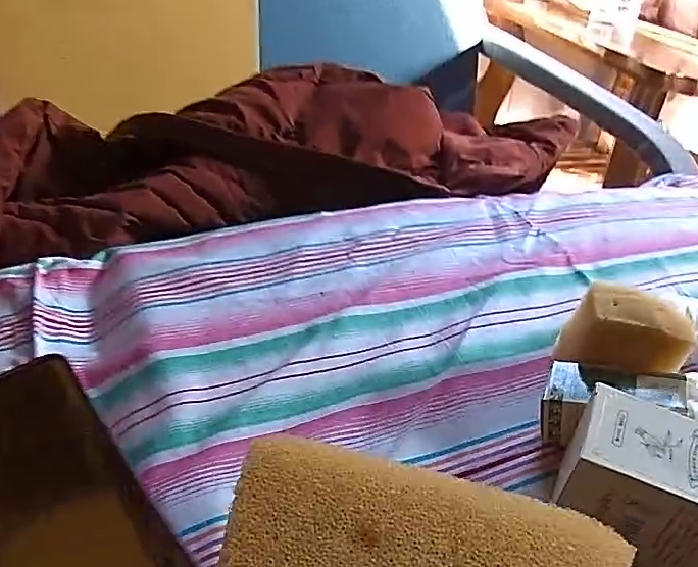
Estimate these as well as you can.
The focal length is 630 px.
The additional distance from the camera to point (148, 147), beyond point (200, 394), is 21 cm.
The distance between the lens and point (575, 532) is 10 cm.
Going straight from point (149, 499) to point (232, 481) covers 7 cm.
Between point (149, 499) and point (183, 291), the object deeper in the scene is point (183, 291).
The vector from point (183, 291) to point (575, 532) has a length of 30 cm.
